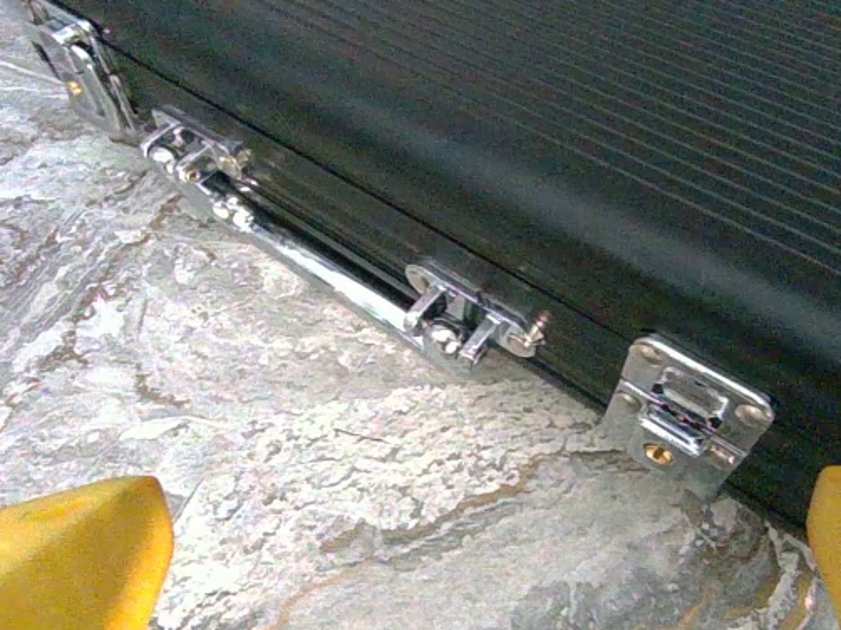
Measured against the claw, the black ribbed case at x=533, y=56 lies right.
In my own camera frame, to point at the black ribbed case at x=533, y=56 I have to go up.
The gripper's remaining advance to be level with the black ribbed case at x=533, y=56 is 8.8 cm.
